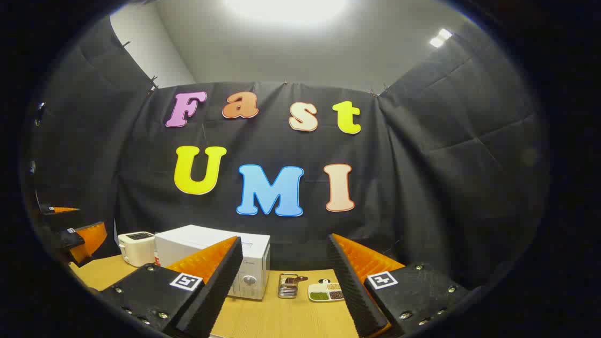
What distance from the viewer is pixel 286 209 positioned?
0.853 meters

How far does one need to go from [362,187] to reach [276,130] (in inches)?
24.55

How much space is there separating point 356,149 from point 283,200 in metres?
0.550

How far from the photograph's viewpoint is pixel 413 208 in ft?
2.434

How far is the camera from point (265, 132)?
95.6 cm

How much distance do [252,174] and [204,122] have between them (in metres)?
0.505

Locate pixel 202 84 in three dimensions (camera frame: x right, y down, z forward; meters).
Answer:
(-0.723, -0.728, 0.999)

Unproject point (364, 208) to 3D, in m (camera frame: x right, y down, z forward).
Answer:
(0.362, 0.253, 0.902)

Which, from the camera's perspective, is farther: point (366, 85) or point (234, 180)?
point (366, 85)

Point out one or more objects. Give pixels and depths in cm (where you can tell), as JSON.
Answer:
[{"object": "microwave", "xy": [192, 245], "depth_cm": 43.0}, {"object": "white toaster", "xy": [137, 248]}, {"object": "knob", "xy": [249, 280], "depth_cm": 41.3}, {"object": "little wire rack", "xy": [288, 286]}]

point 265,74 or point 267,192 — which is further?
point 265,74

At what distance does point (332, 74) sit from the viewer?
2.102 metres

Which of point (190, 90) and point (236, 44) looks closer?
point (190, 90)

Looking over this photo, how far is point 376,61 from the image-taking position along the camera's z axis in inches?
68.36

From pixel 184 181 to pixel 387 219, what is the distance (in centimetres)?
115.8

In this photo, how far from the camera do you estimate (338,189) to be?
0.921 m

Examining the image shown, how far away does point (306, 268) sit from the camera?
76.5cm

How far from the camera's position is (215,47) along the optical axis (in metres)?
1.581
